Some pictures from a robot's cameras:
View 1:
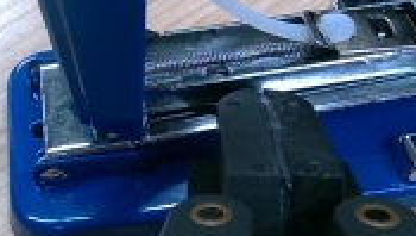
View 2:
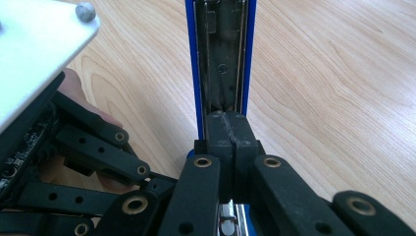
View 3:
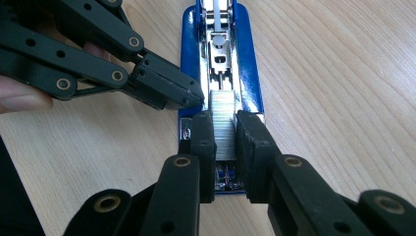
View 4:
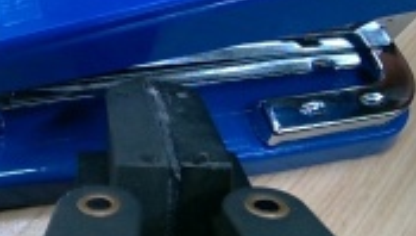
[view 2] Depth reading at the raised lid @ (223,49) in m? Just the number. 0.088
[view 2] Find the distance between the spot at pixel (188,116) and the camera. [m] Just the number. 0.190
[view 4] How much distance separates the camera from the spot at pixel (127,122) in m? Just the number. 0.073
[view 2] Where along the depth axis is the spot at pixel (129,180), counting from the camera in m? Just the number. 0.118
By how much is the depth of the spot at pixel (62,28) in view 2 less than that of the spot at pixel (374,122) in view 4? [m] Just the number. 0.074
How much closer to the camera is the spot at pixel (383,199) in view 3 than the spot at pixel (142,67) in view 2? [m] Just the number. 0.161
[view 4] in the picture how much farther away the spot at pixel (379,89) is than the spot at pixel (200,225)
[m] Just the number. 0.073
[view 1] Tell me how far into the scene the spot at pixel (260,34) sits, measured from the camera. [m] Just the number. 0.109
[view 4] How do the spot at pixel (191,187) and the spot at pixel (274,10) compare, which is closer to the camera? spot at pixel (191,187)
